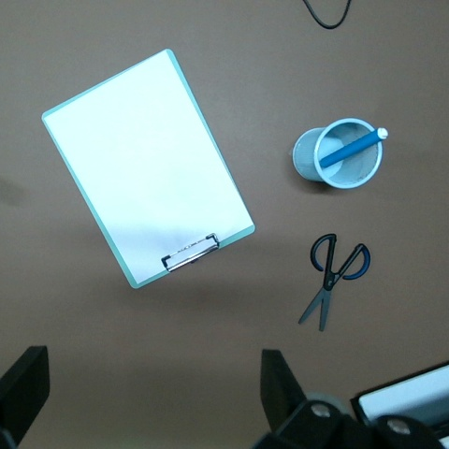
the clipboard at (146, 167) forward distance from tips along the tool axis - 41.4 centimetres
the clipboard left-right relation to gripper - left
